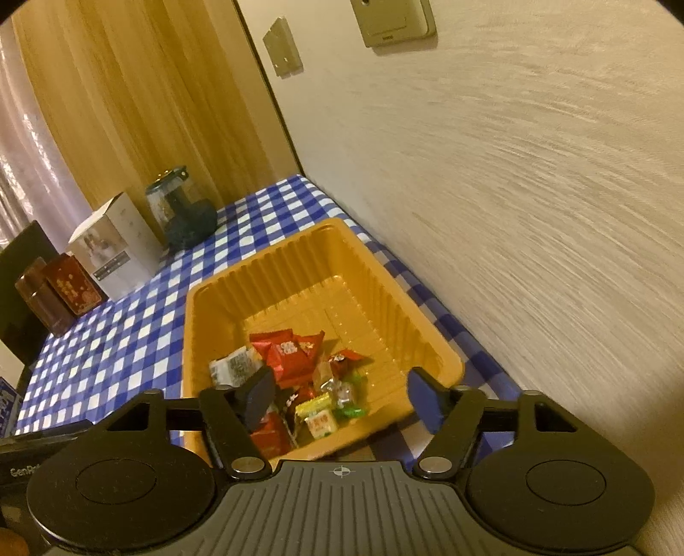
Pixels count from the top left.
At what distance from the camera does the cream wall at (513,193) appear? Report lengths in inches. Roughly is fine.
~6 inches
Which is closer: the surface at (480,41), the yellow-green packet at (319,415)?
The surface at (480,41)
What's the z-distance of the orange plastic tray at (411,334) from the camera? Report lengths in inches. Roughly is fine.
~10 inches
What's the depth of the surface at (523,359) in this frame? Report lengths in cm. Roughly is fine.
~21 centimeters
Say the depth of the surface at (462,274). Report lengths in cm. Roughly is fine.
~26 centimeters
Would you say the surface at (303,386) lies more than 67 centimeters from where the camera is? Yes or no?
No
